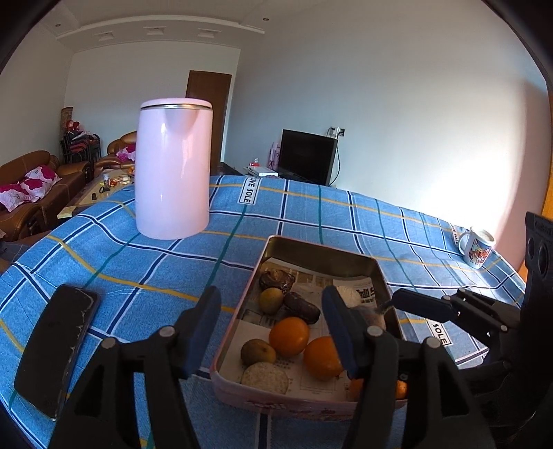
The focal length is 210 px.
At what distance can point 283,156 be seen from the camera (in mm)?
2087

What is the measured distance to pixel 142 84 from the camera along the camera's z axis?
8.360 feet

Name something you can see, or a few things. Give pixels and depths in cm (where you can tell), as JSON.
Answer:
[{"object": "tall pink kettle", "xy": [172, 169], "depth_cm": 26.4}, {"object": "black phone", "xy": [55, 345]}, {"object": "pink metal tray", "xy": [276, 244], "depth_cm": 27.6}, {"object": "printed mug", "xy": [477, 246]}]

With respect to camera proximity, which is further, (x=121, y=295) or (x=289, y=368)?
(x=121, y=295)

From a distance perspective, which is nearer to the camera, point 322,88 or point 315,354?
point 315,354

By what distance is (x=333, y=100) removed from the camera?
1581 millimetres

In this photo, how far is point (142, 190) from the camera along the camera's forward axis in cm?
27.0

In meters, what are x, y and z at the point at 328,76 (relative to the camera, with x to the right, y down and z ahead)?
(0.556, -1.533, 1.547)

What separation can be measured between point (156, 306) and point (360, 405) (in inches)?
7.95

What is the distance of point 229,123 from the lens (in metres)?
3.806

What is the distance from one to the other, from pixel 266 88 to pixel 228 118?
1.587 metres

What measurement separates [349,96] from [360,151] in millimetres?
525

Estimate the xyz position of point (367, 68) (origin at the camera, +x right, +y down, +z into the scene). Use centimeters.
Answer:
(78.8, -136.3, 117.5)

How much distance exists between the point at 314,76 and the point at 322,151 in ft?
3.153

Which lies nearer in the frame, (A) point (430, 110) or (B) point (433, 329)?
(B) point (433, 329)

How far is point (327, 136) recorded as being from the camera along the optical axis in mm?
1699

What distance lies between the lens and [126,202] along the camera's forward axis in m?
0.334

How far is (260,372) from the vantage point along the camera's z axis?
124mm
